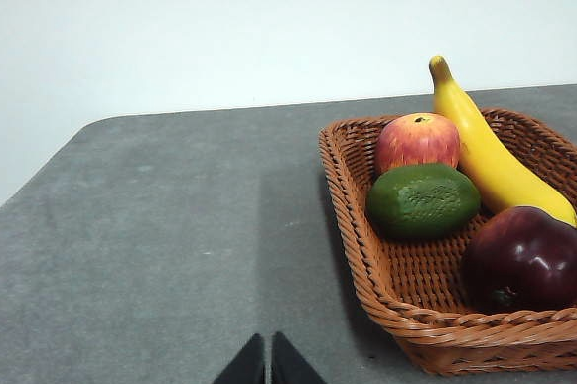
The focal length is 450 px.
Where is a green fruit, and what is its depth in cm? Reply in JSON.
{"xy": [421, 200], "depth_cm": 31.6}
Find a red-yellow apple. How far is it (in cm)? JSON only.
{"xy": [421, 138], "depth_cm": 36.2}
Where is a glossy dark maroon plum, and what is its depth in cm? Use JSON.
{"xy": [520, 260], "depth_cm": 24.3}
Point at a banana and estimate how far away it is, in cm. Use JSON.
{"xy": [506, 184], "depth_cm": 34.2}
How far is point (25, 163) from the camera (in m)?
0.74
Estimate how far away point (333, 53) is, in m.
0.67
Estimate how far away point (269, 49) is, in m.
0.66
